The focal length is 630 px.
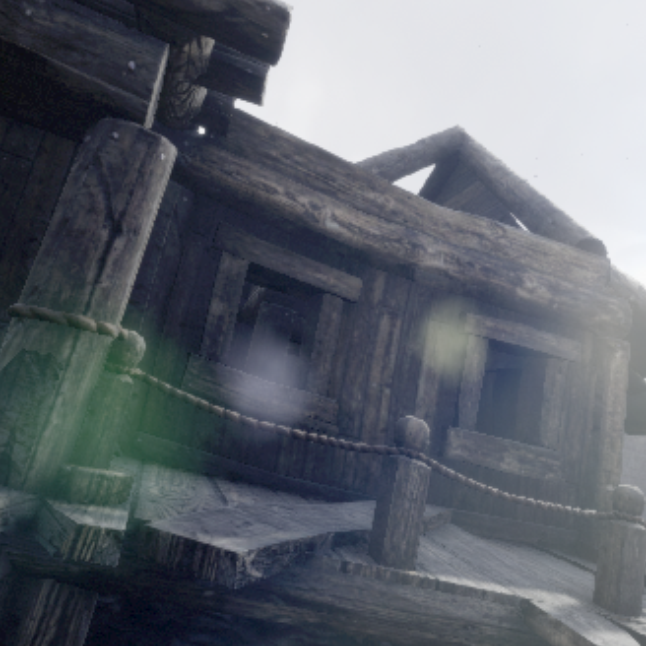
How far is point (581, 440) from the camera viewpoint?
20.3ft

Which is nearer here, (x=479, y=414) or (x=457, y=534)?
(x=457, y=534)

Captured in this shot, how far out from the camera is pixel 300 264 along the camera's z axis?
18.5ft

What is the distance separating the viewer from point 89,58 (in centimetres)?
314

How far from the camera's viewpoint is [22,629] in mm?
2608

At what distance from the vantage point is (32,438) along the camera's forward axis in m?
2.74

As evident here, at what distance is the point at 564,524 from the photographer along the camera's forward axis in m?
6.05

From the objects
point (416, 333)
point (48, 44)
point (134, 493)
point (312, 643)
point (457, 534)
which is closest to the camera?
point (48, 44)

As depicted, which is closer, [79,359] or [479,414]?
[79,359]

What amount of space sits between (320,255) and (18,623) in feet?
12.7

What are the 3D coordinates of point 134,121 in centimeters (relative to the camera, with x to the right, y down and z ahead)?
(-91, -99, 326)

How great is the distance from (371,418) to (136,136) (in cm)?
330

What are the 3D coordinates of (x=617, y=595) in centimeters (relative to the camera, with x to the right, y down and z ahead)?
(174, 161, 350)

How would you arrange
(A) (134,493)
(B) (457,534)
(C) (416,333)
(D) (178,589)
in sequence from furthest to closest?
(C) (416,333) → (B) (457,534) → (A) (134,493) → (D) (178,589)

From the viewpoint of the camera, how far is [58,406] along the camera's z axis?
280 centimetres

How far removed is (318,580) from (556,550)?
368 centimetres

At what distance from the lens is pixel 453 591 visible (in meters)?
3.14

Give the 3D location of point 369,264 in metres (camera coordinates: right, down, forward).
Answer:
(0.45, -0.53, 5.87)

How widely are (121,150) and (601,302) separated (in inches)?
200

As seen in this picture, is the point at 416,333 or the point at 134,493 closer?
the point at 134,493

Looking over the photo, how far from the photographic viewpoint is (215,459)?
516 centimetres

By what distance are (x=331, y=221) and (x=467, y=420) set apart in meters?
2.23

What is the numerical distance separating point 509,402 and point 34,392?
20.4 ft
